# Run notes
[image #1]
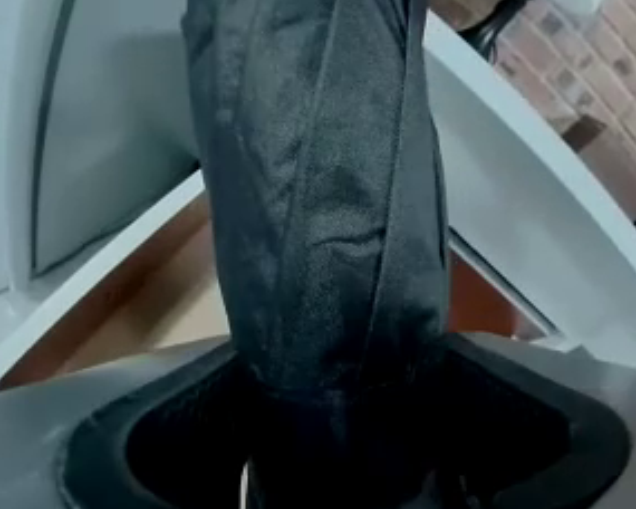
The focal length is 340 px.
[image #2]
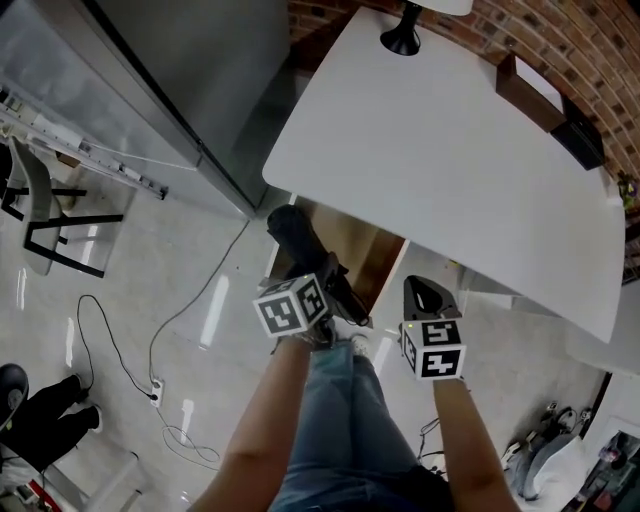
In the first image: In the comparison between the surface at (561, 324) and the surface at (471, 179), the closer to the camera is the surface at (471, 179).
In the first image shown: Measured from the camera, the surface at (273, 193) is 61 mm away.
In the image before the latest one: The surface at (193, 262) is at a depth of 287 mm.
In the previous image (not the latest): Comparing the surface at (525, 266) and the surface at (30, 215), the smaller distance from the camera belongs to the surface at (525, 266).
